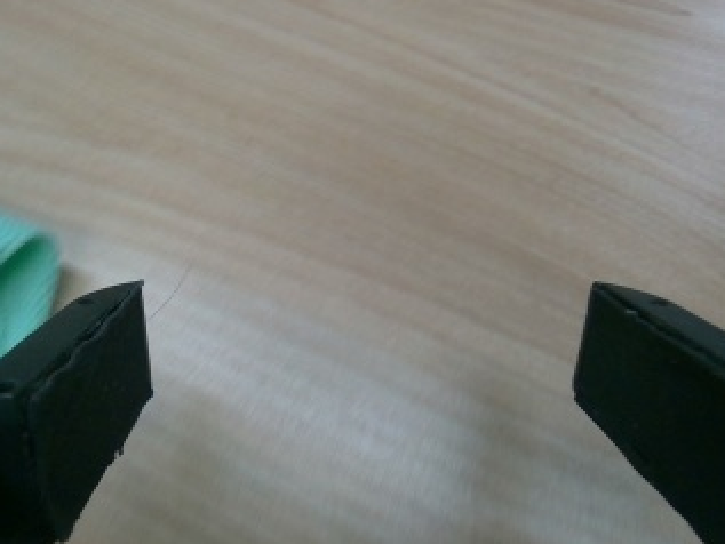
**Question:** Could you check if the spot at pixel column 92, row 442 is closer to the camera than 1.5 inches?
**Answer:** No.

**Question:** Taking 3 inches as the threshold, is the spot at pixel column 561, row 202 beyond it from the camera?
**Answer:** Yes.

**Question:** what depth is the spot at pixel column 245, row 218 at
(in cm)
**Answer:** 14.0

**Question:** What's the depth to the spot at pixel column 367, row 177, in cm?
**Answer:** 14.9

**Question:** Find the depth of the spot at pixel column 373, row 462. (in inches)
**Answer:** 4.4

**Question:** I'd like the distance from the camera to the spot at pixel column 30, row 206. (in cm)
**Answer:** 13.6

